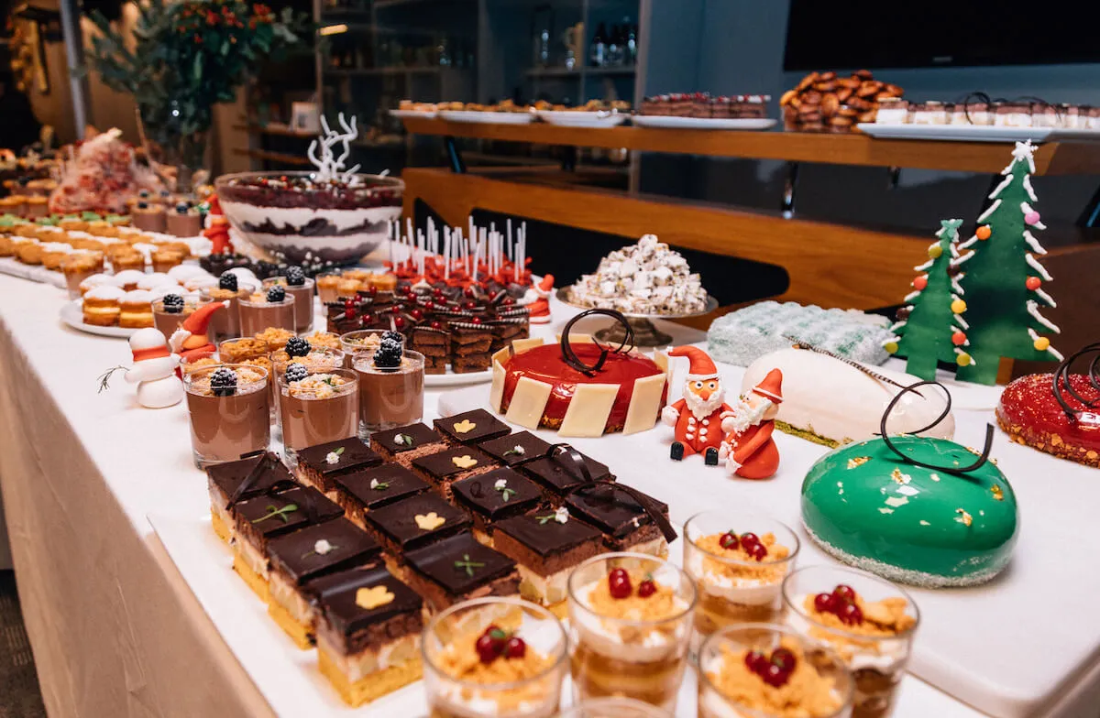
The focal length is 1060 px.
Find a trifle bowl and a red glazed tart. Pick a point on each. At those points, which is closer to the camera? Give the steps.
Trifle bowl: pixel (312, 212), depth ≈ 180.0 cm
Red glazed tart: pixel (577, 385), depth ≈ 119.1 cm
Comparison: 119.1 < 180.0
Answer: red glazed tart
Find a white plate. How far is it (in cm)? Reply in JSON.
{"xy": [957, 131], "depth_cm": 141.2}
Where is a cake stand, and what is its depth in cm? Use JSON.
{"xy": [637, 322], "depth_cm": 155.8}
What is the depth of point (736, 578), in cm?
82.5
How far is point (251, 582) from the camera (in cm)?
90.9
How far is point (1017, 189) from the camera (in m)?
1.27
